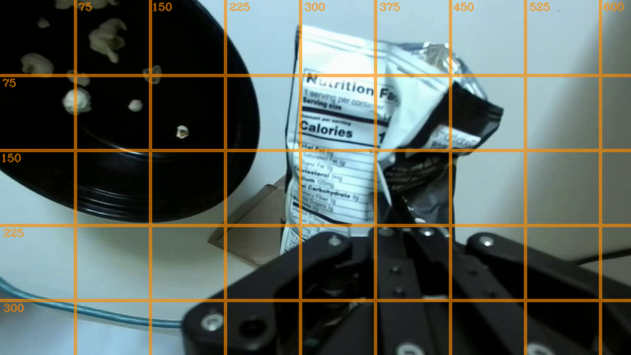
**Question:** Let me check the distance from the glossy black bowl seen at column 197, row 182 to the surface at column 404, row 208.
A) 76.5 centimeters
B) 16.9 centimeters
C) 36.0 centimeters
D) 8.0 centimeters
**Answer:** B

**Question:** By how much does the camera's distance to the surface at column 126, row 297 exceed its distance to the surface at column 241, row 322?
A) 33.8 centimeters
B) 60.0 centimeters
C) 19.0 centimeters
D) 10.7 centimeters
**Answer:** A

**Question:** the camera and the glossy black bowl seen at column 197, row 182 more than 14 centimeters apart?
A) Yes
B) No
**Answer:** A

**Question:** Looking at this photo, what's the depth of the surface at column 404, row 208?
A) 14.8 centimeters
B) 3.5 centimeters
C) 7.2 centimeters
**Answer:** A

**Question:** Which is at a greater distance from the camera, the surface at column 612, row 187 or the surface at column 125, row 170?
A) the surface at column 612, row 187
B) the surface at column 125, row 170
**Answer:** A

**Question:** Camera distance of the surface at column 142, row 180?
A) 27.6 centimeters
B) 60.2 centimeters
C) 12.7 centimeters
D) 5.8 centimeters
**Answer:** A

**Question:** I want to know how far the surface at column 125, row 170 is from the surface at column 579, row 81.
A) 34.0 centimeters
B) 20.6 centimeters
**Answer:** A

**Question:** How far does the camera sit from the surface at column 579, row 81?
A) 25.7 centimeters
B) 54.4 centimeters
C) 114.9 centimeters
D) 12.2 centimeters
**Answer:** A

